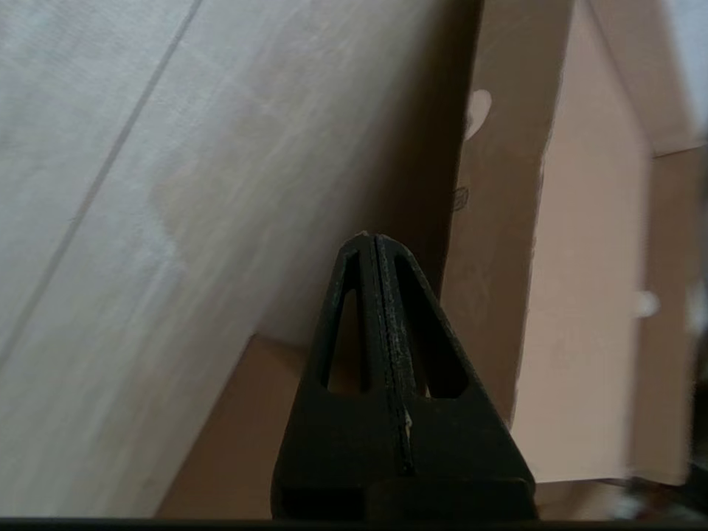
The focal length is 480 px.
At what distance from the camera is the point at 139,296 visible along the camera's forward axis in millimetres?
213

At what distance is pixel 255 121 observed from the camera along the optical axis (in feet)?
0.71

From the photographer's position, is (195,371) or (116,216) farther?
(195,371)

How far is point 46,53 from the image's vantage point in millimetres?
153

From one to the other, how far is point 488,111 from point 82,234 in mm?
182

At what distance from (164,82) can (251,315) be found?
129 mm

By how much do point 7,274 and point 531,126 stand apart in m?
0.22

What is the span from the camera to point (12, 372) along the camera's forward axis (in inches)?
7.39

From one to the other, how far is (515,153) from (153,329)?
0.603 ft

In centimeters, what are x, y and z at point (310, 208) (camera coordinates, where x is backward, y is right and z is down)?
(-25.8, -2.4, -3.1)

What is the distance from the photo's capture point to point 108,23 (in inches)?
6.37

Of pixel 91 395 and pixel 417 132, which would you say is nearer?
pixel 91 395

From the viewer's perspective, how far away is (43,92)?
0.516ft

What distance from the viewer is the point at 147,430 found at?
0.25m

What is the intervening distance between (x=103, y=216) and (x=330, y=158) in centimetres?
11.5

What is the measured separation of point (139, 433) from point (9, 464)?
0.06 m

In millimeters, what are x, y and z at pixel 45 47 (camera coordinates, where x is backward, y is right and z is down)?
(-152, -102, -72)

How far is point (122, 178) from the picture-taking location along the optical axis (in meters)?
0.19

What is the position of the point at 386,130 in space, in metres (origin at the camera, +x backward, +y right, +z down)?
(-0.272, 0.018, -0.076)

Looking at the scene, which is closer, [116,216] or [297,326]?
[116,216]

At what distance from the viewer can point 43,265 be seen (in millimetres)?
180
